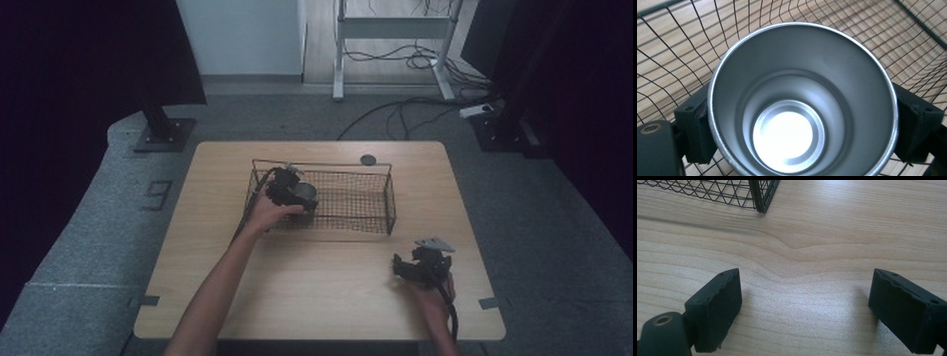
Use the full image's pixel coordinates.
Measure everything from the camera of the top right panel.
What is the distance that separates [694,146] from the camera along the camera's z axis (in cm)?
7.0

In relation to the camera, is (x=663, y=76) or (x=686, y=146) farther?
(x=663, y=76)

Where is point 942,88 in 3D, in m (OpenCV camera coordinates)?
(0.175, 0.001, 0.197)

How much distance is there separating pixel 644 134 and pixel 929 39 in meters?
0.293

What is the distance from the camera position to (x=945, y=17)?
0.782ft

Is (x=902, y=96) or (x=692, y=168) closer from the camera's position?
(x=902, y=96)

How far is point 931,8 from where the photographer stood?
239 millimetres

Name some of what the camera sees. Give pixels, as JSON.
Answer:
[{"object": "metal cup", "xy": [801, 108]}]

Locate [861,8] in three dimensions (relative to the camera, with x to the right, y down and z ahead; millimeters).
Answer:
(91, -102, 219)

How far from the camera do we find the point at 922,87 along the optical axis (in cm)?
19.5

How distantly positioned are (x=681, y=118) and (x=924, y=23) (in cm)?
29.0

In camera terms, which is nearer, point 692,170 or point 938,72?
point 692,170

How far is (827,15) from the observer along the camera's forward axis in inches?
8.21

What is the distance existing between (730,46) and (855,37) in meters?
0.145

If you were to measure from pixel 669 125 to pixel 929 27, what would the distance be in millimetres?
299

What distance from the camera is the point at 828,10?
211mm

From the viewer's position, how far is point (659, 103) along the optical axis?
0.148m

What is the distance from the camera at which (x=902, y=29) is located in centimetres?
21.8
